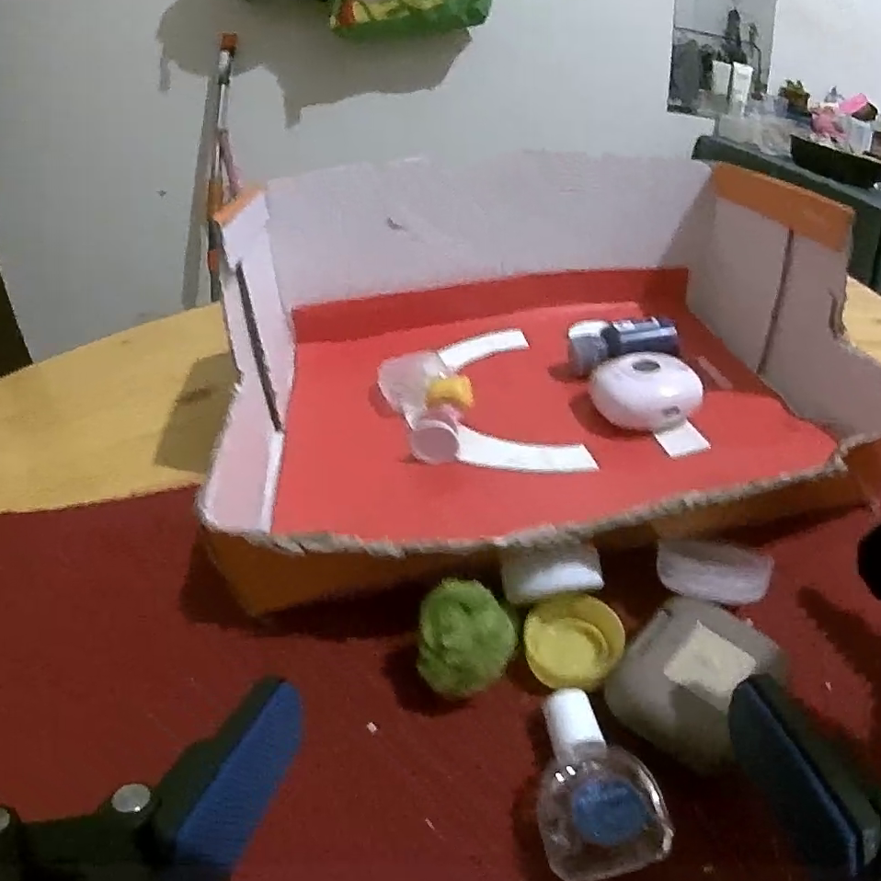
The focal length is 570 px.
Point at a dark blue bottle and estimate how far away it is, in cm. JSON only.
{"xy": [624, 343], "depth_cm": 27.6}
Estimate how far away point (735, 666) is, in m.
0.151
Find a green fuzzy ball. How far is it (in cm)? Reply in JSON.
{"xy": [465, 637], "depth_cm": 14.8}
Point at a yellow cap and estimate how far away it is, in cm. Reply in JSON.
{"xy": [574, 642], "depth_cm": 16.7}
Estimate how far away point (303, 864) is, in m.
0.126
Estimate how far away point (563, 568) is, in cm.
16.5
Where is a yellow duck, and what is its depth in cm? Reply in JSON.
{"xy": [436, 398], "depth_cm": 24.5}
